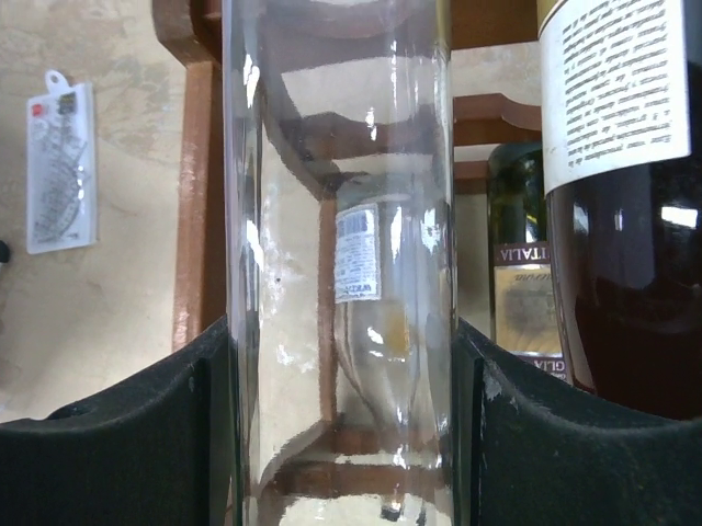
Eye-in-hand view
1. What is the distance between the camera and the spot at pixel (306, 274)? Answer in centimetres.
13.3
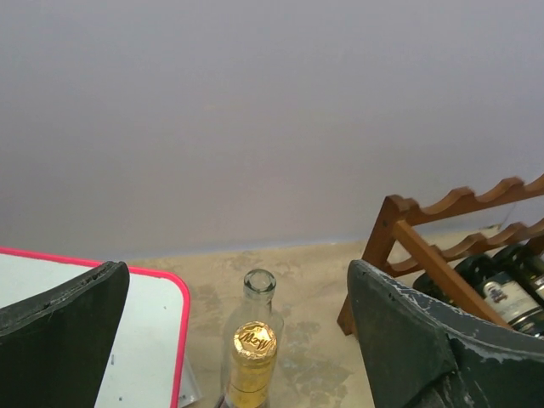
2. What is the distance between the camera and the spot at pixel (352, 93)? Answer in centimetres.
56.6
